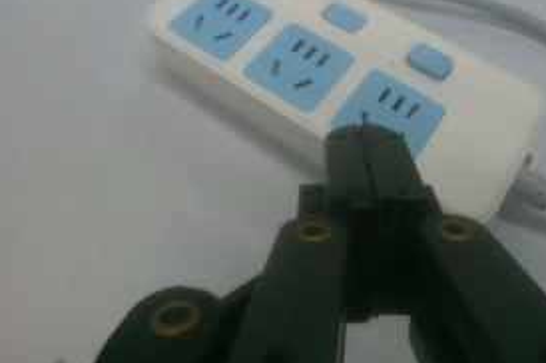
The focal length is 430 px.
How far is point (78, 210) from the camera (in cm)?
17.6
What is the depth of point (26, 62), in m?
0.21
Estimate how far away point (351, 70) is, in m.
0.18
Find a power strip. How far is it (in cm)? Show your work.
Pixel: (315, 62)
Edges: (302, 154), (376, 6)
Size in the image = √((376 − 302)² + (154 − 6)²) = 165 px
True size ≈ 7.4 cm
Depth = focal length × true size / size in the image = 430 × 7.4 / 165 = 19.3 cm
